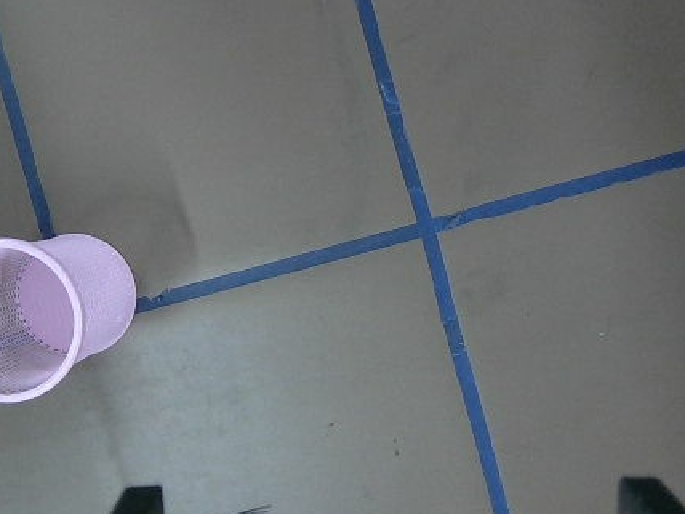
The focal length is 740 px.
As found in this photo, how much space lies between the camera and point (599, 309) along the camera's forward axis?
18.94 inches

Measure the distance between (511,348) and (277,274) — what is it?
0.160 m

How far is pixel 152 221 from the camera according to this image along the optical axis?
0.495 meters

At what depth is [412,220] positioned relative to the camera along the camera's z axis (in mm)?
484

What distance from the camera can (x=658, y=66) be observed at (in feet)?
1.524

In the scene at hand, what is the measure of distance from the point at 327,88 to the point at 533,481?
0.289 metres

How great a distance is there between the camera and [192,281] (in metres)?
0.497

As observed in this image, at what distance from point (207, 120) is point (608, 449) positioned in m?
0.338

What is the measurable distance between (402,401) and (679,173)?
0.749 feet

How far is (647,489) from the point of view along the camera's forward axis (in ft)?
0.452

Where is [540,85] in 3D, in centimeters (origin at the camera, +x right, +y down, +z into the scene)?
(12.5, -10.9, 47.0)

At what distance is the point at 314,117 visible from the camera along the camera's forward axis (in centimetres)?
48.1

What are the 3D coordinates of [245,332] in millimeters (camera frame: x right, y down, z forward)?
(-65, 50, 498)

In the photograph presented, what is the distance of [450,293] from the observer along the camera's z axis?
0.487 metres

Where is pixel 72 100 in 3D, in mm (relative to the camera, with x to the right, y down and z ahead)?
(-180, -105, 490)

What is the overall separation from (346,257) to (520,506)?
20.0 cm

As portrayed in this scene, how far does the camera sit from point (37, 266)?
0.496 m

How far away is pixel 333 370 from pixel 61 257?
0.612 feet
